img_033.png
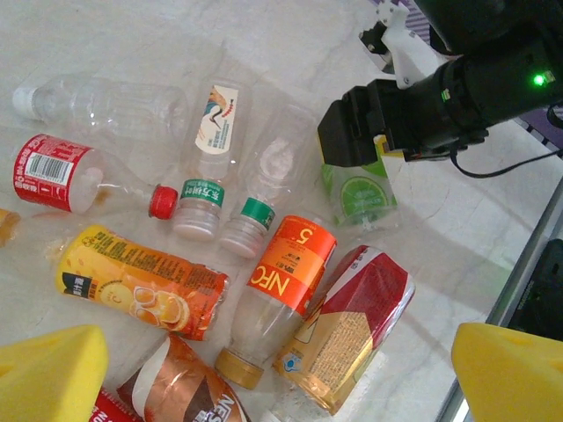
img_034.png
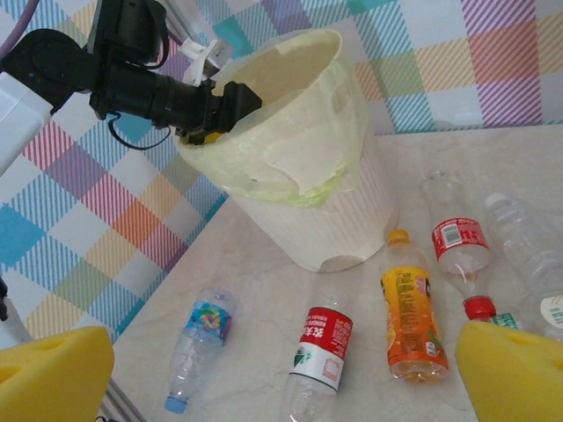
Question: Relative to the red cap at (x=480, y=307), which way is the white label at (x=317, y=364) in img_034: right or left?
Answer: Left

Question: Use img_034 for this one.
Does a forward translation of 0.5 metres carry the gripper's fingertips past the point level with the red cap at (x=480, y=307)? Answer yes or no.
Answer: Yes

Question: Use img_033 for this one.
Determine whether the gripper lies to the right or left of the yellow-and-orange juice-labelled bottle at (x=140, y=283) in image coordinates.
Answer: Right

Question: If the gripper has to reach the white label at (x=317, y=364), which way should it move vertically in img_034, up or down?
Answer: Down

